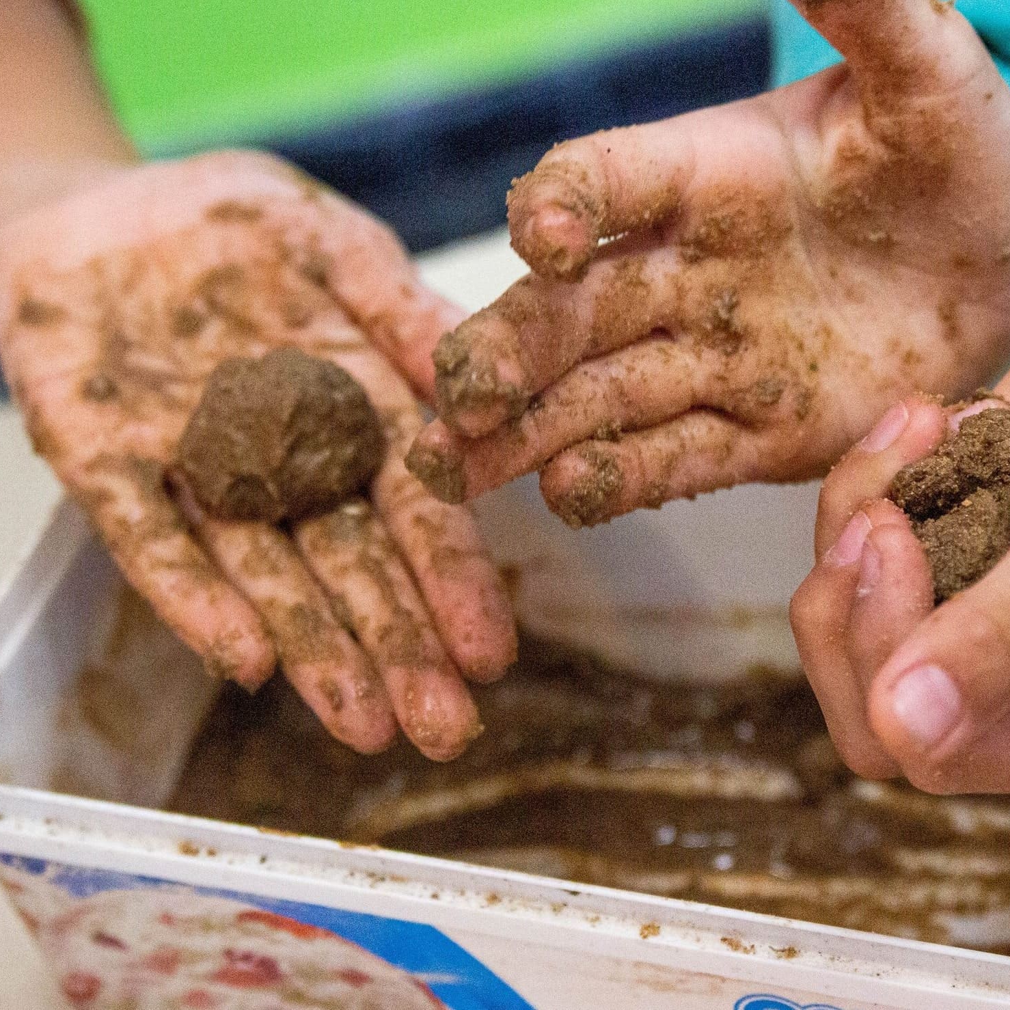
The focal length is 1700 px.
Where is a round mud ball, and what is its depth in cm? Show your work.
Pixel: (279, 439)
Edge pixels: (178, 458), (378, 419)
Size in pixels = √((378 − 178)² + (458 − 419)²) = 204 px
Actual size ≈ 3.8 cm
Depth = focal length × actual size ÷ size in pixels = 1700 × 3.8 ÷ 204 = 31.7 cm
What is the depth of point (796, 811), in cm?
35.2
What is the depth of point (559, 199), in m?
0.261
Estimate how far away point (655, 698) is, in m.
0.374
